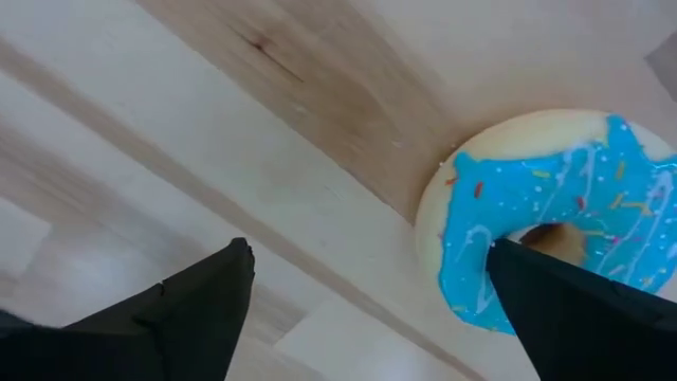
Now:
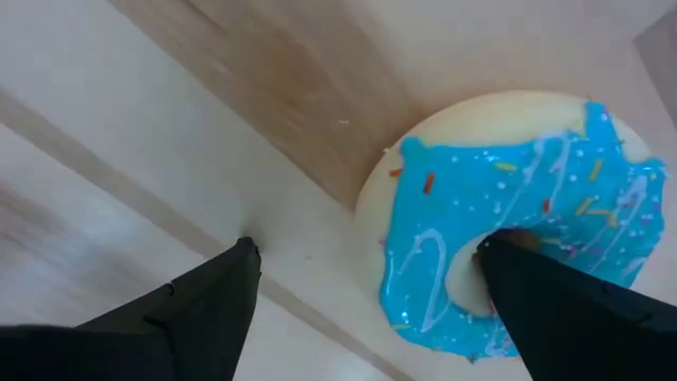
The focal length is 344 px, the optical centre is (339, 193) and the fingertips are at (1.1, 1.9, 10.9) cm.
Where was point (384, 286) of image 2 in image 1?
[442, 272]
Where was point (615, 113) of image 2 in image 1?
[635, 122]
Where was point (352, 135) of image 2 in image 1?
[406, 154]
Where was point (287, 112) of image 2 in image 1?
[352, 140]
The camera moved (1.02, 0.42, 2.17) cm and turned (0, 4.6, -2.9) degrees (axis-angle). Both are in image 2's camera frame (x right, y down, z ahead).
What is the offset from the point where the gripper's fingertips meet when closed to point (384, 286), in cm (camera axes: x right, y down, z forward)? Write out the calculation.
In image 1: (442, 272)
Lens distortion: small
With the camera's turn undone = (442, 272) rotated by (0, -4.6, 2.9) degrees = (409, 275)
Parallax in x = 409 - 384 = 25 px
Pixels from centre = 409 - 339 = 70 px
Depth = (focal length · move right - pixels from centre · move ahead) / parallax = (344 · 1.02 - 70 · 2.17) / 25 = (350.88 - 151.9) / 25 = 198.98 / 25 = 8.0 cm
Right of the camera = (x - centre x) · depth / focal length = (384 - 339) · 8.0 / 344 = 1.0 cm
Down from the camera = (y - centre y) · depth / focal length = (286 - 193) · 8.0 / 344 = 2.2 cm
From the fingertips = (right, down, depth) - fingertips = (1.0, 2.2, 8.0) - (1.1, 1.9, 10.9) = (-0.1, 0.3, -2.9) cm
Between the fingers? maybe
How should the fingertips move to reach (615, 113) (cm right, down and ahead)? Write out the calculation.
In image 1: (635, 122)
Lens distortion: small
With the camera's turn undone = (635, 122) rotated by (0, -4.6, 2.9) degrees = (593, 140)
Parallax in y = 140 - 113 = 27 px
Pixels from centre = 140 - 193 = -53 px
Depth = (focal length · move down - pixels from centre · move ahead) / parallax = (344 · 0.42 - (-53) · 2.17) / 27 = (144.48 - (-115.01)) / 27 = 259.49 / 27 = 9.6 cm
Right of the camera = (x - centre x) · depth / focal length = (615 - 339) · 9.6 / 344 = 7.7 cm
Down from the camera = (y - centre y) · depth / focal length = (113 - 193) · 9.6 / 344 = -2.2 cm
From the fingertips = (right, down, depth) - fingertips = (7.7, -2.2, 9.6) - (1.1, 1.9, 10.9) = (6.6, -4.1, -1.3) cm
Between the fingers? no
